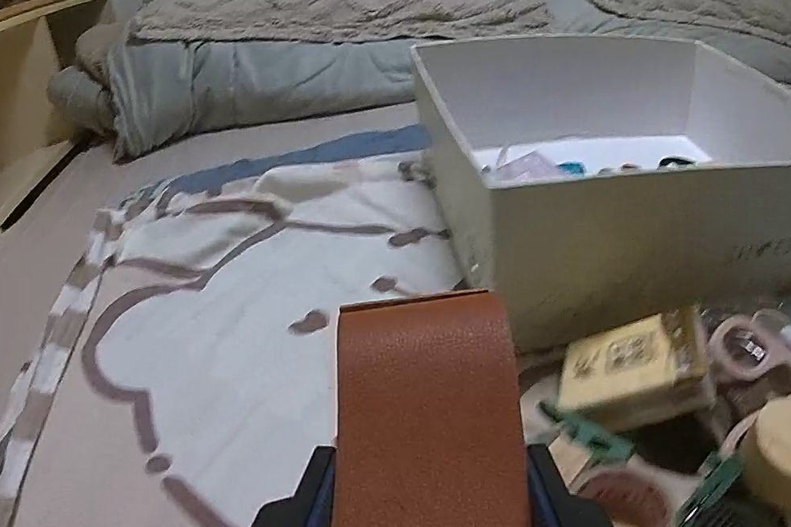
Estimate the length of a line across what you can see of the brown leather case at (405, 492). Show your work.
Real size ~ 4.0 cm
Edge pixels: (334, 487), (527, 501)
Apparent size = sqrt((527 - 334)**2 + (501 - 487)**2) = 194 px
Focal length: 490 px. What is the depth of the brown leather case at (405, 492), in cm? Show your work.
Depth = focal length * real size / apparent size = 490 * 4.0 / 194 = 10.1 cm
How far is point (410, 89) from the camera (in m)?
0.653
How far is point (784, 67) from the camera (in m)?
0.692
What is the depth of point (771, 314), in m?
0.241
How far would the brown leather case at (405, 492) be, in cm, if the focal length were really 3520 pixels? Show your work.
Depth = focal length * real size / apparent size = 3520 * 4.0 / 194 = 72.6 cm
